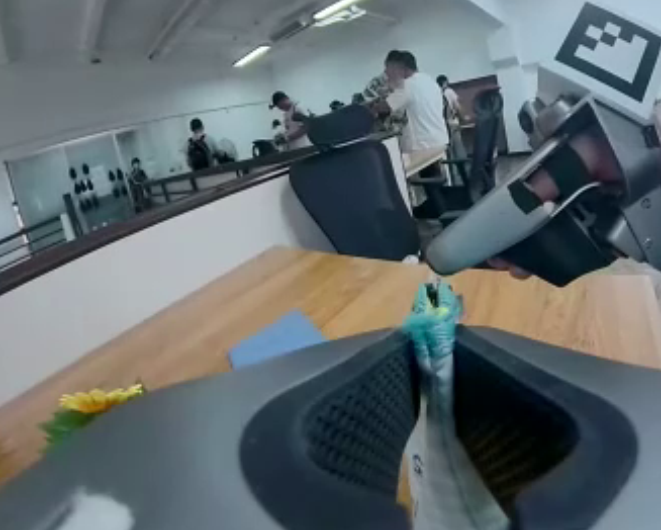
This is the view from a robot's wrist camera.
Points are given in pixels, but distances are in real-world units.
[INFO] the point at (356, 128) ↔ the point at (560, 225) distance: 104.8cm.
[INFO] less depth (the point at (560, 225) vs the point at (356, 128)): The point at (560, 225).
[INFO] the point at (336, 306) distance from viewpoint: 62.5cm.
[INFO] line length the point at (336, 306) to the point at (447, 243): 47.3cm.
